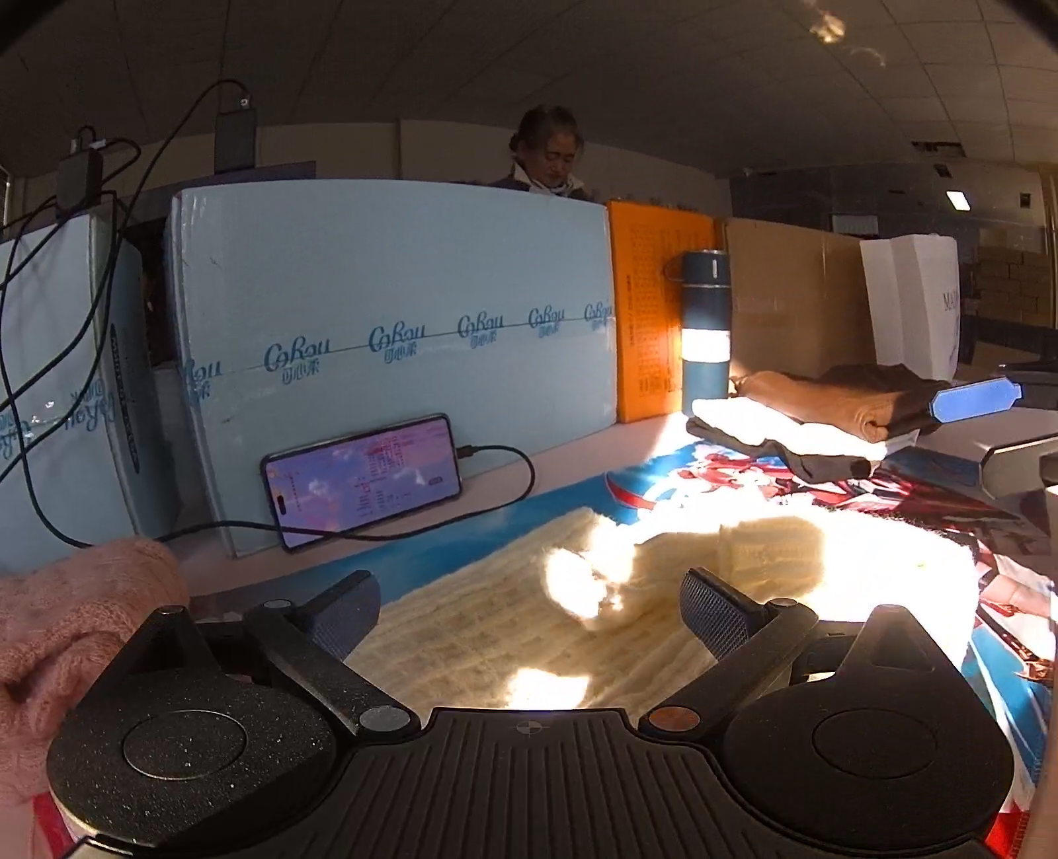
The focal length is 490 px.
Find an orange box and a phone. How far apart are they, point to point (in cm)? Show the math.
Orange box: pixel (649, 311), depth ≈ 58.8 cm
Phone: pixel (364, 480), depth ≈ 35.6 cm
Difference across the image ≈ 33.7 cm
Depth difference = 58.8 − 35.6 = 23.2 cm
Total distance = √(difference across the image² + depth difference²) = √(33.7² + 23.2²) = 40.9 cm
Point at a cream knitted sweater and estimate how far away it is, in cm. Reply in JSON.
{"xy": [529, 635], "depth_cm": 20.1}
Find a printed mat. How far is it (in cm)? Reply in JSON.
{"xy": [695, 476], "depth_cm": 41.6}
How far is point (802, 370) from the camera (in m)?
0.669
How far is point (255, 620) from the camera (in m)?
0.084
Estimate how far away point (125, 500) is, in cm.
25.8
